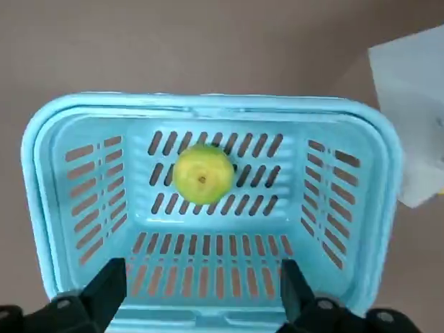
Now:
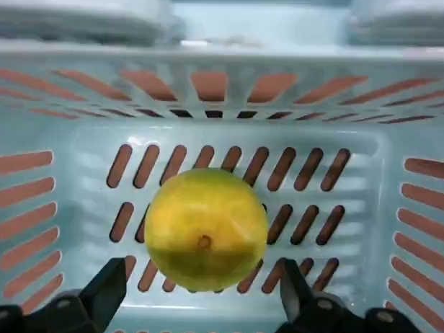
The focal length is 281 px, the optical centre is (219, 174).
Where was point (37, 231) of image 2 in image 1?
[117, 176]
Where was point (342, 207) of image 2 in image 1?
[278, 166]
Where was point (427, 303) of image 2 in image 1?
[312, 212]
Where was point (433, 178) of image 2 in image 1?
[316, 150]
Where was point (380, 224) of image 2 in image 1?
[299, 175]
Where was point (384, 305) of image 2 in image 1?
[300, 219]
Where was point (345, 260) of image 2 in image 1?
[281, 196]
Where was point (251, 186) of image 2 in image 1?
[228, 154]
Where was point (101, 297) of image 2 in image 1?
on the gripper
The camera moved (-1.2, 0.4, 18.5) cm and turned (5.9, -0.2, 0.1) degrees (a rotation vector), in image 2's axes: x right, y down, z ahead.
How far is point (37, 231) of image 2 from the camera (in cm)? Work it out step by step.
Same point in image 1: (117, 176)
Lens distortion: small
Corrected for the turn = (117, 176) rotated by (-5.9, 0.2, -0.1) degrees = (118, 205)
Parallax in x = 118 − 37 = 81 px
Pixels from centre = 118 − 219 = -101 px
Depth = (focal length × move right − pixels from centre × move ahead) ÷ parallax = (281 × (-1.2) − (-101) × 18.5) ÷ 81 = (-337.2 − (-1868.5)) ÷ 81 = 1531.3 ÷ 81 = 18.9 cm
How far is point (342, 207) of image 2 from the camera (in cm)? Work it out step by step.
Same point in image 1: (278, 166)
Lens distortion: small
Corrected for the turn = (278, 166) rotated by (-5.9, 0.2, -0.1) degrees = (279, 195)
Parallax in x = 279 − 342 = -63 px
Pixels from centre = 279 − 219 = 60 px
Depth = (focal length × move right − pixels from centre × move ahead) ÷ parallax = (281 × (-1.2) − 60 × 18.5) ÷ (-63) = (-337.2 − 1110) ÷ (-63) = -1447.2 ÷ (-63) = 23.0 cm
